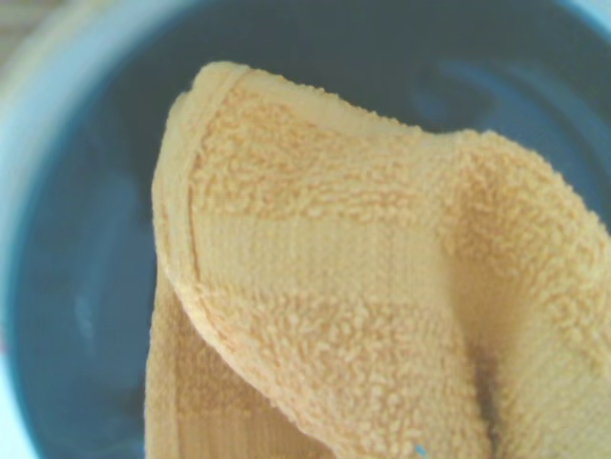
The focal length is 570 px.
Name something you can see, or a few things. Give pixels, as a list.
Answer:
- dark plate (87, 288)

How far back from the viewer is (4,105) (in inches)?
6.26
